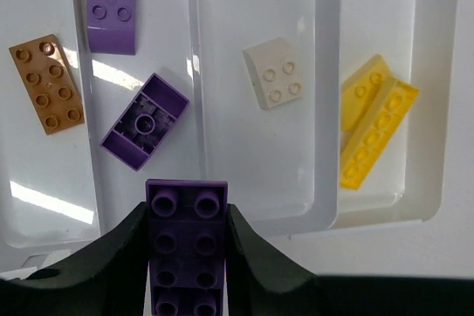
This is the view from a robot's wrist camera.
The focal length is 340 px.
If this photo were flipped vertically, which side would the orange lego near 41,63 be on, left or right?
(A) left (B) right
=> A
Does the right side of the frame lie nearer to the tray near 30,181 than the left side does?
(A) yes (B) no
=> B
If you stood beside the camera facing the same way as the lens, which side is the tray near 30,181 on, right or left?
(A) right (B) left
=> B
